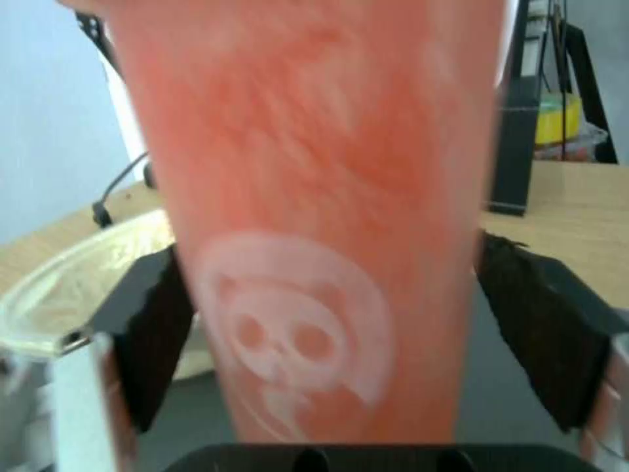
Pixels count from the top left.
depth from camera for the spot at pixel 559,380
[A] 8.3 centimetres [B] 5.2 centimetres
A

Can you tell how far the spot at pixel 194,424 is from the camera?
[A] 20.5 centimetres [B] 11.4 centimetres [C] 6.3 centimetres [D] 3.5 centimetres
A

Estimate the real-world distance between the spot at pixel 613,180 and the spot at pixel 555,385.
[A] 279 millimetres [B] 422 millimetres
B

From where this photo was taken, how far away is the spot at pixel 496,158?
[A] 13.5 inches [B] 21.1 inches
A

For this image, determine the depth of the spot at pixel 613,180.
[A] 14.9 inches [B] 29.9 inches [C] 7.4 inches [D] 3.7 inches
A

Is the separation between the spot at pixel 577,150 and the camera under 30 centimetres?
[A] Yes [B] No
B

